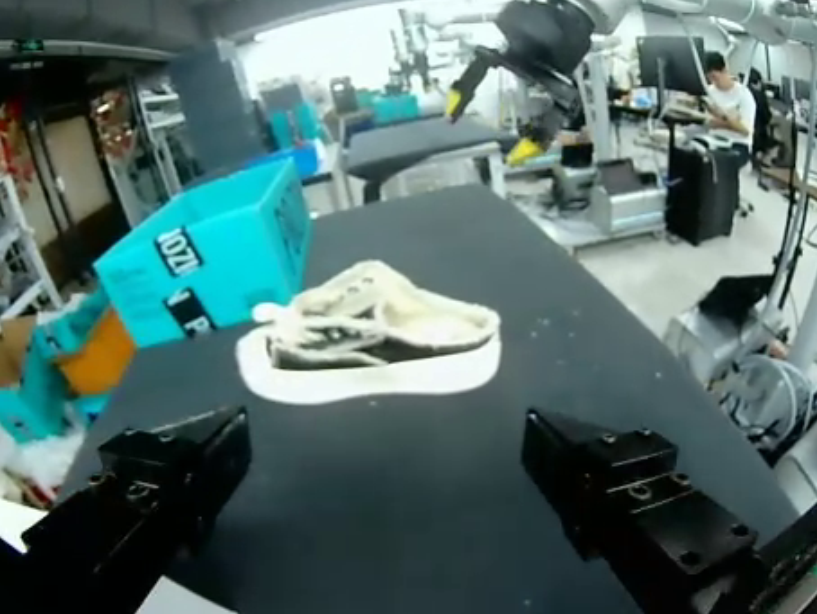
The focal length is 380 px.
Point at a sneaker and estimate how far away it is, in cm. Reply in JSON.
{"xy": [368, 334], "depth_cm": 30.7}
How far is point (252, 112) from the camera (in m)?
1.72
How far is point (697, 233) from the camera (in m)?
1.62
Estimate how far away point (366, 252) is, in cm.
64.0
